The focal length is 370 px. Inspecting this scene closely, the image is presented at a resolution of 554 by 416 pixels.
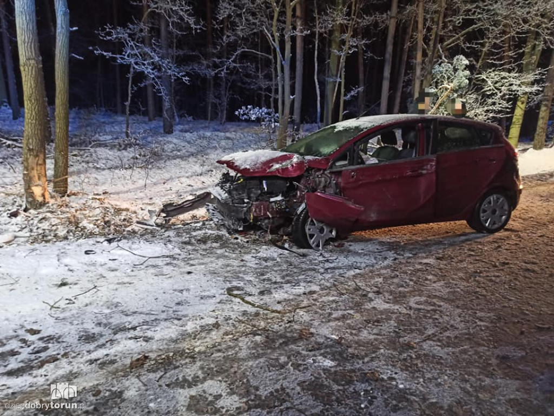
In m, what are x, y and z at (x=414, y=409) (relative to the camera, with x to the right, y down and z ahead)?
(0.90, 1.32, 2.45)

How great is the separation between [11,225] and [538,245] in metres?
8.23

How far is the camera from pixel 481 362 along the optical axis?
116 inches

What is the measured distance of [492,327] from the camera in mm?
3439

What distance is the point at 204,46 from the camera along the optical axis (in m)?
26.5

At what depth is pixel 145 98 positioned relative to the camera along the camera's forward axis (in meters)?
37.4

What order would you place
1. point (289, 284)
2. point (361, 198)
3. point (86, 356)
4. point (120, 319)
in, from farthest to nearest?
point (361, 198) → point (289, 284) → point (120, 319) → point (86, 356)

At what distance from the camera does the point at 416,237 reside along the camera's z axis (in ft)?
20.0

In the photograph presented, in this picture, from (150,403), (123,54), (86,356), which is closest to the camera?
(150,403)

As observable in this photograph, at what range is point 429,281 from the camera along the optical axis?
445 centimetres

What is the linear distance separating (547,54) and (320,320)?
960 inches

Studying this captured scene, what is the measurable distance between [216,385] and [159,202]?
7106mm

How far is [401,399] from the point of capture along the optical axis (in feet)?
8.34

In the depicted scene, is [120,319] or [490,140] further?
[490,140]

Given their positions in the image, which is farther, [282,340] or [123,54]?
[123,54]

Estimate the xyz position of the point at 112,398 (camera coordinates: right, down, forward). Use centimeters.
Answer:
(-112, 130, 255)

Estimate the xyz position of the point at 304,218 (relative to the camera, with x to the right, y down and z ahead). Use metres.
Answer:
(0.40, 0.15, 5.35)

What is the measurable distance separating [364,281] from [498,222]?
324 centimetres

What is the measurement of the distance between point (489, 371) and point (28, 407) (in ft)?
10.7

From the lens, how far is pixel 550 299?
400 cm

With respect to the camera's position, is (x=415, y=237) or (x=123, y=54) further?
(x=123, y=54)

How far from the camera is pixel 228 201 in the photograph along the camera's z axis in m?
5.56

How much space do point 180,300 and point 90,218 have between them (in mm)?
3514
